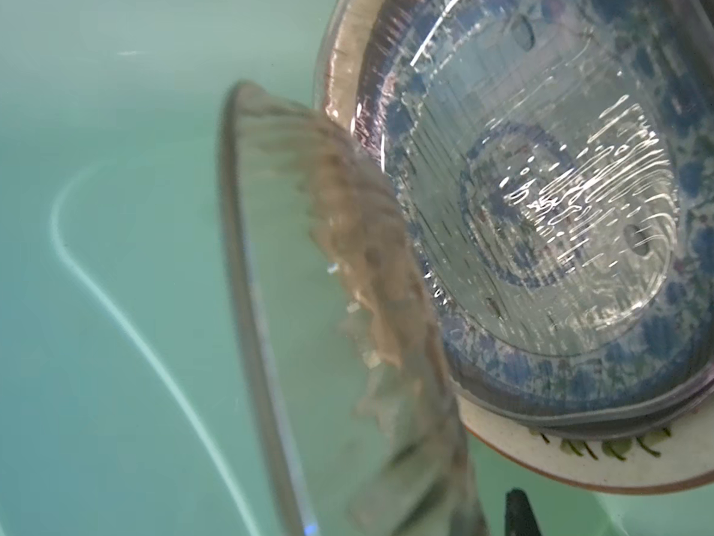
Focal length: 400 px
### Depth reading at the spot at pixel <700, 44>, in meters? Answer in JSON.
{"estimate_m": 0.069}

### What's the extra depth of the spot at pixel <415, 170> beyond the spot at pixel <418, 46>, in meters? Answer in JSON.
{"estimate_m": 0.026}

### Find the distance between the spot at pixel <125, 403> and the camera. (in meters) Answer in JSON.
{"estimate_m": 0.170}

